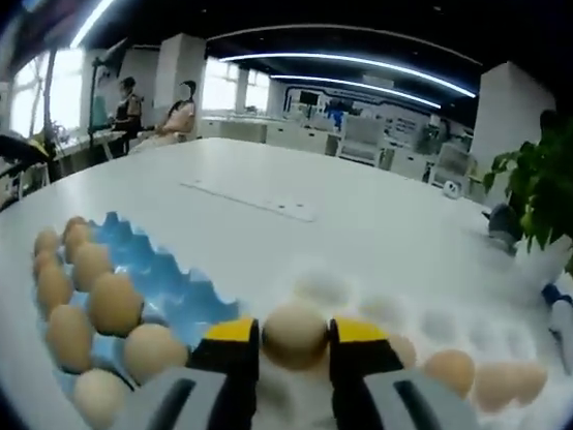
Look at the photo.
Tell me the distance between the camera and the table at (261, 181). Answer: 18.1 inches
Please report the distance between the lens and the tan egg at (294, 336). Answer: 3.8 inches
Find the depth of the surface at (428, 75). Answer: 119.4 inches
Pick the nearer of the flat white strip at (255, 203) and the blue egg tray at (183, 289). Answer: the blue egg tray
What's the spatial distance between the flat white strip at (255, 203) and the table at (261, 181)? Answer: 4.7 inches
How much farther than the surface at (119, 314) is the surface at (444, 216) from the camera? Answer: 13.2 inches
